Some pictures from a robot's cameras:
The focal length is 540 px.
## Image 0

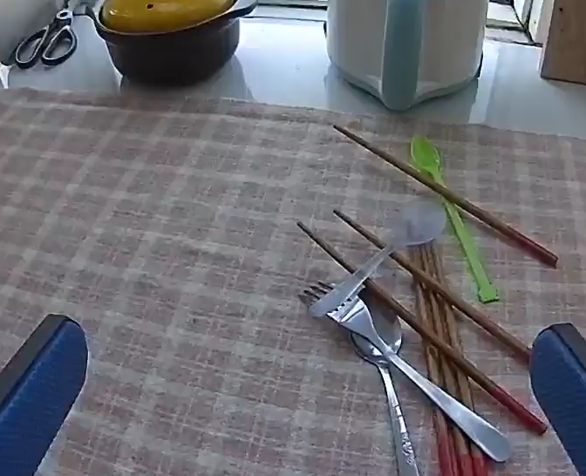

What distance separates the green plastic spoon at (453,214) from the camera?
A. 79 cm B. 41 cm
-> B
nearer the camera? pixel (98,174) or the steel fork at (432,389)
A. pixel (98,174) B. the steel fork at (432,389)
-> B
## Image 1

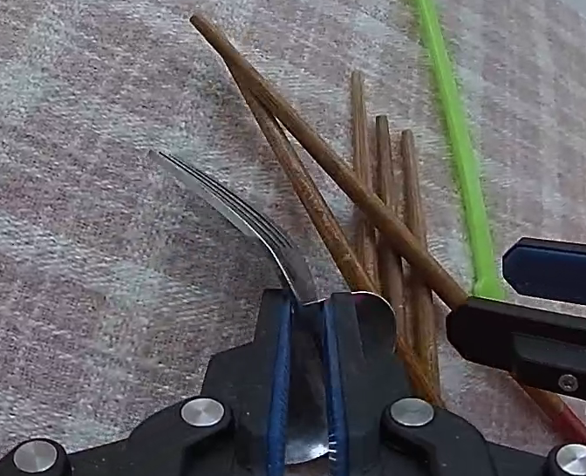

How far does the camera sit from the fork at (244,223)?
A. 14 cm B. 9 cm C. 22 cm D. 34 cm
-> A
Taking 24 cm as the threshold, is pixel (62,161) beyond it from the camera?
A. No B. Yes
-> A
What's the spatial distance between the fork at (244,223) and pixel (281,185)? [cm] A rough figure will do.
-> 2 cm
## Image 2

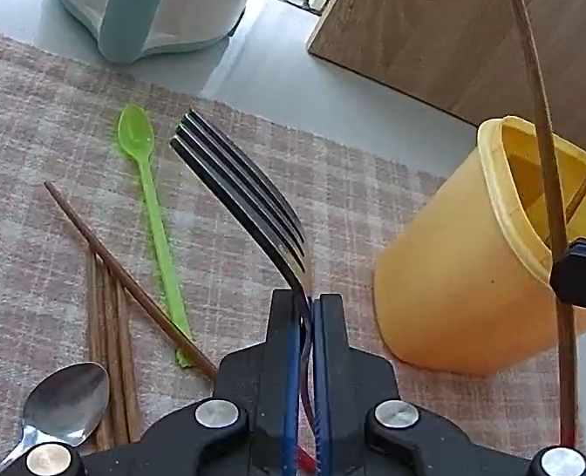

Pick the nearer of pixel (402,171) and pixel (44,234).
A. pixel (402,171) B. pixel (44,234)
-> B
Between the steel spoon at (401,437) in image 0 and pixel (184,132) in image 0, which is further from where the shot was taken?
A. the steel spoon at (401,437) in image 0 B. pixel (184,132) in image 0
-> B
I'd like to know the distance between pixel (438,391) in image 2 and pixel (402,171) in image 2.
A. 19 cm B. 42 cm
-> A
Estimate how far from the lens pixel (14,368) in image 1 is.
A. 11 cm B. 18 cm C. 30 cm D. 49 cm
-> A
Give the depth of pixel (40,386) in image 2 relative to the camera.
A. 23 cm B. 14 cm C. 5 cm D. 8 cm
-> A
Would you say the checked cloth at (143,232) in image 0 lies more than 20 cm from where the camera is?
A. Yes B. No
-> A
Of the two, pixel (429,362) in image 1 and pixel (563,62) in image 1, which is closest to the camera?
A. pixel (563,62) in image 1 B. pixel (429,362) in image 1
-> B
